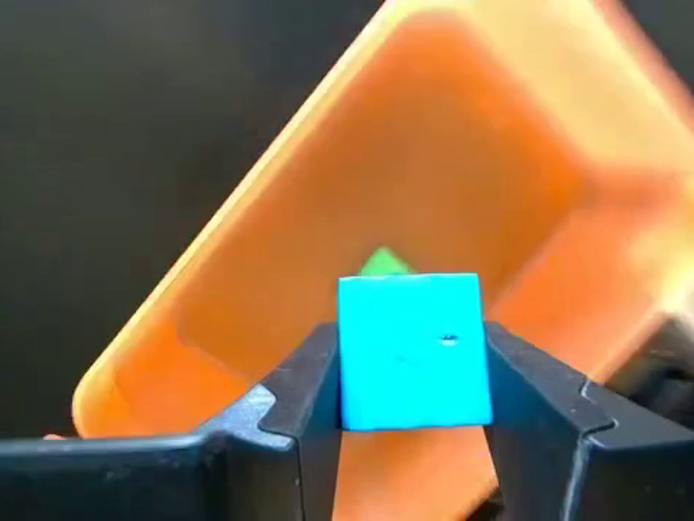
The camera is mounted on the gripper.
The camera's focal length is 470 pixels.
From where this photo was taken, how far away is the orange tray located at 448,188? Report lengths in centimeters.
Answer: 19.7
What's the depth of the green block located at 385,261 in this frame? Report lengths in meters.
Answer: 0.202
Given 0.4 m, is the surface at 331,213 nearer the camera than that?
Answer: Yes.
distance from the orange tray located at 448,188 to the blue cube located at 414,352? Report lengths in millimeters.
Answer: 119
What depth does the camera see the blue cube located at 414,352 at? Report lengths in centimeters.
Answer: 9.3
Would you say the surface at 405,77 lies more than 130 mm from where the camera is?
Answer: Yes.
